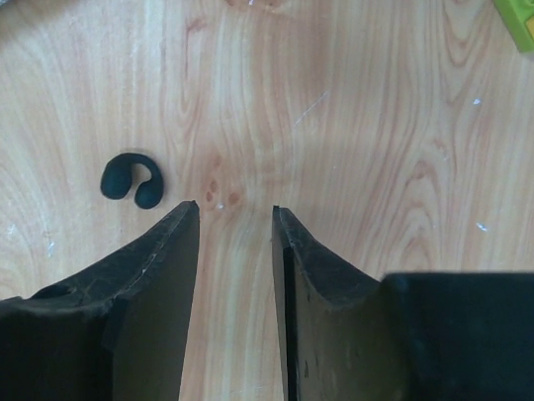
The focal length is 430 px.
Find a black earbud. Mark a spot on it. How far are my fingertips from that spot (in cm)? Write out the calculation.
Where the fingertips would meet: at (233, 215), depth ≈ 14.9 cm
Black earbud: at (117, 178), depth ≈ 18.1 cm
Ahead = object depth − fingertip depth = 18.1 − 14.9 = 3.2 cm
Right of the fingertips ≈ -5.1 cm
Down from the fingertips ≈ -1.2 cm
Total distance = √(ahead² + right² + down²) = √(3.2² + (-5.1)² + (-1.2)²) = 6.1 cm
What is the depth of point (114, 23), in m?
0.179
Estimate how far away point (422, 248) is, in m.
0.214
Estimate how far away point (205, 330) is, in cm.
20.5
